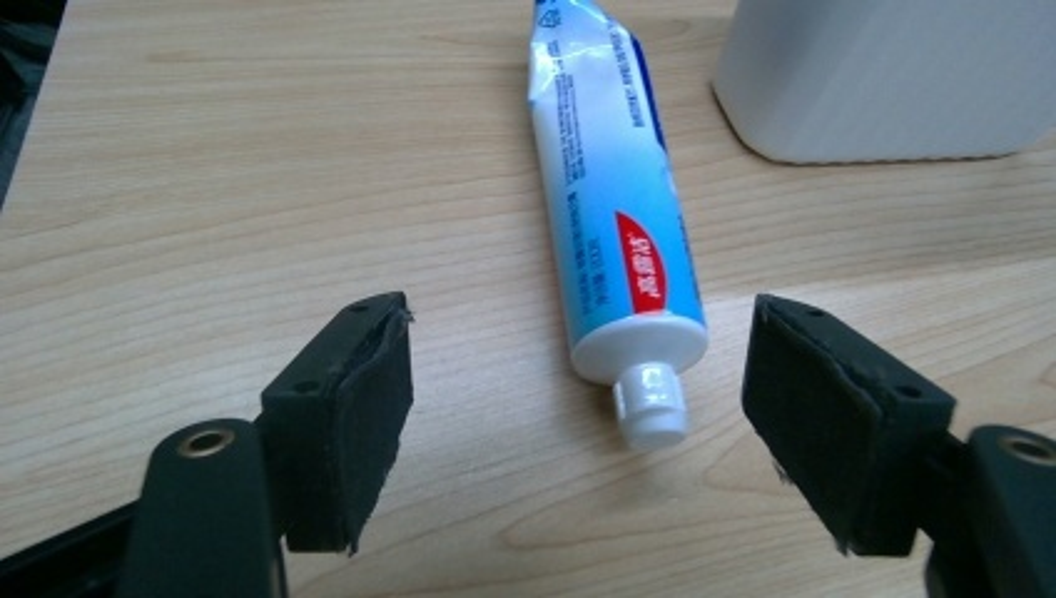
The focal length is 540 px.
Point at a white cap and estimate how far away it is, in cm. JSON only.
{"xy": [651, 407], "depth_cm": 13.5}
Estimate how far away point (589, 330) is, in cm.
14.2
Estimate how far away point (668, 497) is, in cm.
14.8
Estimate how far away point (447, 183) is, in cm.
20.5
